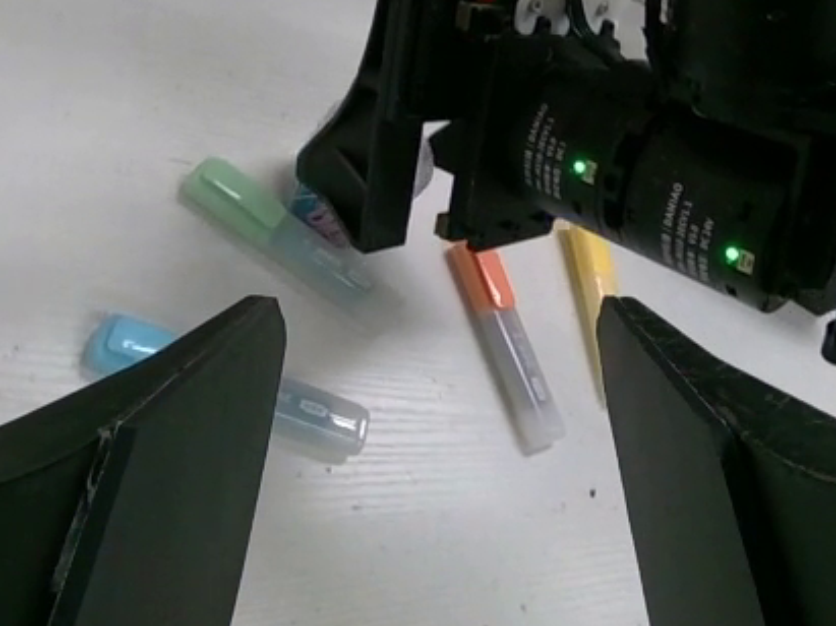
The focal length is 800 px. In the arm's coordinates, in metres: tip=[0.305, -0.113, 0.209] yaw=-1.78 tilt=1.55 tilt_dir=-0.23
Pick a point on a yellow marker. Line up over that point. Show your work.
Yellow marker: at (588, 255)
Going straight down, the gripper lands at: (145, 559)
Error right in the picture: about 0.216 m
Error up in the picture: about 0.204 m
Picture right, in the arm's axes = (cos(yaw), sin(yaw)) = (cos(-1.78), sin(-1.78)) = (-0.208, -0.978)
Picture up, in the arm's axes = (-sin(yaw), cos(yaw)) = (0.978, -0.208)
Move = error right * picture right + error up * picture up = 0.216 * (-0.208, -0.978) + 0.204 * (0.978, -0.208) = (0.155, -0.254) m
Target = tip + move = (0.305, -0.113) + (0.155, -0.254) = (0.460, -0.367) m
Length of the move = sqrt(0.155^2 + (-0.254)^2) = 0.298 m
Lined up already (within 0.02 m)? 0.298 >= 0.02, so no
